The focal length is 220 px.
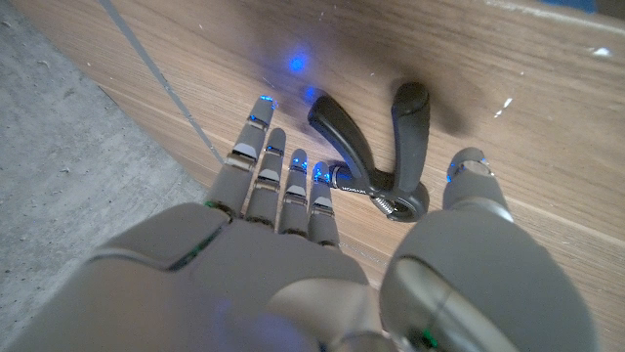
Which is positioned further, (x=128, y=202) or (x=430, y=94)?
(x=128, y=202)

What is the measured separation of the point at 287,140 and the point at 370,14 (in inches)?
5.79

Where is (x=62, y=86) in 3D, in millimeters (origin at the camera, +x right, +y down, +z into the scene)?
(-399, -141, 342)

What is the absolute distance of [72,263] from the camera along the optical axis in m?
0.447

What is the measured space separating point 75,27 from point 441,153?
40.4 cm

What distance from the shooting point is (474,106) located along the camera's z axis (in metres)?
0.122

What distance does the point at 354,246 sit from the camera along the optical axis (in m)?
0.487

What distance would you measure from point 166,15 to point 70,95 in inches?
13.28

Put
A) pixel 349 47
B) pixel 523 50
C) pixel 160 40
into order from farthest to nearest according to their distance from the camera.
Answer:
pixel 160 40
pixel 349 47
pixel 523 50

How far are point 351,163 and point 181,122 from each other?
0.296 m

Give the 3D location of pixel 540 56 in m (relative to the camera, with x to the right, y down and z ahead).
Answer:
(0.097, -0.051, 0.093)

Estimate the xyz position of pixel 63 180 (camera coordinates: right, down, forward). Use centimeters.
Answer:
(-44.9, -0.5, 38.5)

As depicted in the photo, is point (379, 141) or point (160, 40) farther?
point (160, 40)

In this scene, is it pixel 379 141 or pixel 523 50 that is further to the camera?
pixel 379 141

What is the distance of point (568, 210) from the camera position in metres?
0.151

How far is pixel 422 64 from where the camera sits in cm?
11.6

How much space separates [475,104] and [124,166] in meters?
0.617

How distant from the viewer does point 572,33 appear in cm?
8.4

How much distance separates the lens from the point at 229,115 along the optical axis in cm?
25.3

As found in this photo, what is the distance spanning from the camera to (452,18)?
96 millimetres

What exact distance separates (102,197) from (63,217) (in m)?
0.063

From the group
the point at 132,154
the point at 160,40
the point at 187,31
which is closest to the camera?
the point at 187,31

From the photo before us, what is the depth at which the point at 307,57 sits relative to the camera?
0.144m
